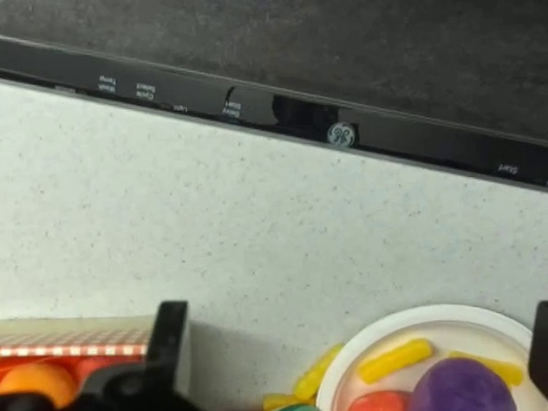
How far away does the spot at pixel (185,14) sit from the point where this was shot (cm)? Estimated at 127.3 cm.
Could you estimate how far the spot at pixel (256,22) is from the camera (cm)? 127.1 cm.
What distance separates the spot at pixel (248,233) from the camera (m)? It's about 0.447 m away.
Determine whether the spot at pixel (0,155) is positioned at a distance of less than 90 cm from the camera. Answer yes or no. yes
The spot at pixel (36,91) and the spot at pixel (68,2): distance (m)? ~0.941 m
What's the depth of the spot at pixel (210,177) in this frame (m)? 0.440 m, roughly.
